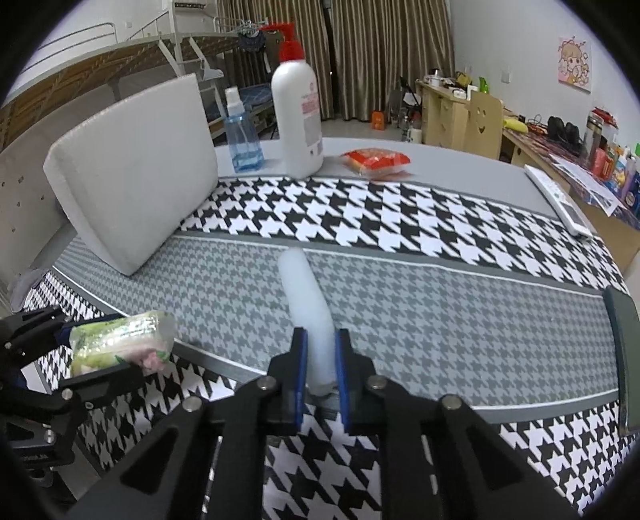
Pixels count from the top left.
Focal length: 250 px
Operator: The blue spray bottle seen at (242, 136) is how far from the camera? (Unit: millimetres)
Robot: about 285 millimetres
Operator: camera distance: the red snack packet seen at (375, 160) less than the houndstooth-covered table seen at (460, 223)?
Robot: no
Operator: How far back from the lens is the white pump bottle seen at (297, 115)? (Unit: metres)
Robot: about 0.223 metres
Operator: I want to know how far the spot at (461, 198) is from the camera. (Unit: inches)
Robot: about 9.4 inches
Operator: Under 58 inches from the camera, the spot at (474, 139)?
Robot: yes
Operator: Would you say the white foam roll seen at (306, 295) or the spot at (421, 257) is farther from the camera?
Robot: the spot at (421, 257)
